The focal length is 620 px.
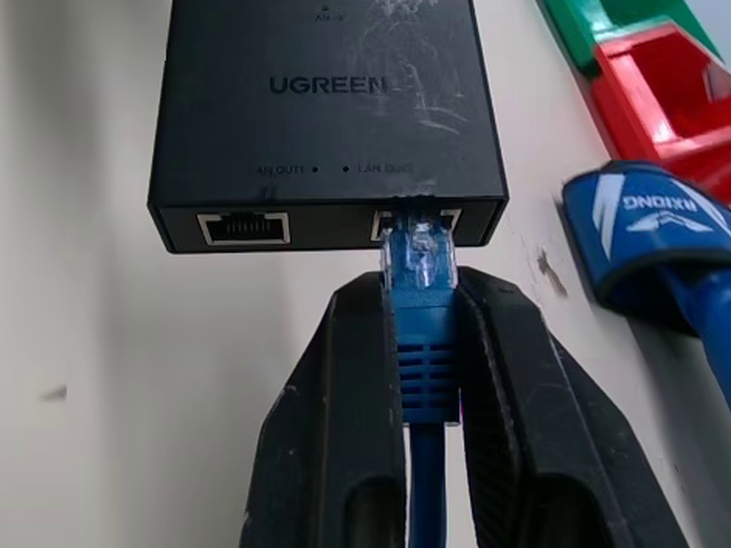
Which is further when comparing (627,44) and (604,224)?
(627,44)

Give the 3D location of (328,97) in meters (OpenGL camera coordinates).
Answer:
(-0.007, 0.031, -0.105)

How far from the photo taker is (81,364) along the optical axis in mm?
149

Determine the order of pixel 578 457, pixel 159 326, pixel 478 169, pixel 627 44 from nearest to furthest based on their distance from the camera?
pixel 578 457, pixel 478 169, pixel 159 326, pixel 627 44

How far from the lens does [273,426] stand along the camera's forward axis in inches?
2.66

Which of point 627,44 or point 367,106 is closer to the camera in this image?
point 367,106

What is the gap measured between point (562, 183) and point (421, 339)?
12.01 inches

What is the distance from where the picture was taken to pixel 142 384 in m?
0.15

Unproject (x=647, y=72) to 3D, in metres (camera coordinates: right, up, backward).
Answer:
(0.222, 0.159, -0.471)

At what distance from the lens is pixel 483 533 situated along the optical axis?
0.238ft

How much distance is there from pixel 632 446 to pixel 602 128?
1.438ft

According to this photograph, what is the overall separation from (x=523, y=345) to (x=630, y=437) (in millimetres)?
15

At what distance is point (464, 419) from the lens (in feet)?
0.27

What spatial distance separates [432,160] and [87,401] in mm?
102

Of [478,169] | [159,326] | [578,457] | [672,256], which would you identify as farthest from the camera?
[672,256]

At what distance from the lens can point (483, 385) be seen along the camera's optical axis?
0.241 ft

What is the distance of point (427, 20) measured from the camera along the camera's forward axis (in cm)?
11.7

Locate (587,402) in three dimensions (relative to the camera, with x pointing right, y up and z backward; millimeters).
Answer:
(25, -14, -69)

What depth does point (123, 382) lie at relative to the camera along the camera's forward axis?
153 millimetres

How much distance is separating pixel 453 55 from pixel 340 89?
24 millimetres

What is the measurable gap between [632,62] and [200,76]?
417mm

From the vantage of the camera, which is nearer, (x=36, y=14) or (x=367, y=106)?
(x=367, y=106)

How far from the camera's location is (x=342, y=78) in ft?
0.35
